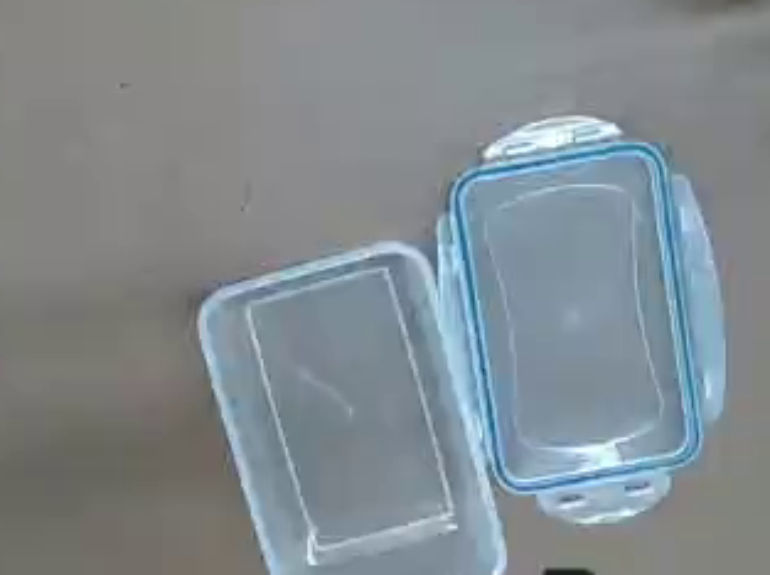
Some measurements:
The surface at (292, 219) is 0.00 meters above the tabletop.
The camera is 0.57 meters above the tabletop.
